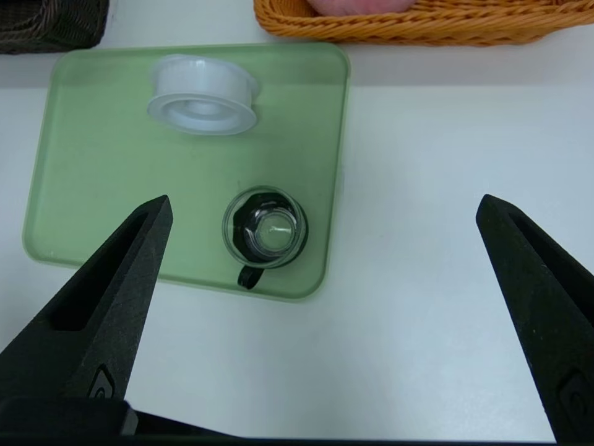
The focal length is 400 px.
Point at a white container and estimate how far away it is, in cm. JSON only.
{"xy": [206, 88], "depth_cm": 35.0}
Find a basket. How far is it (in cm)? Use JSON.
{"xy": [443, 22], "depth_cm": 31.0}
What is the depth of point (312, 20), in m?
0.340
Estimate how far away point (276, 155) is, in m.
0.426
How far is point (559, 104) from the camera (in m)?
0.362
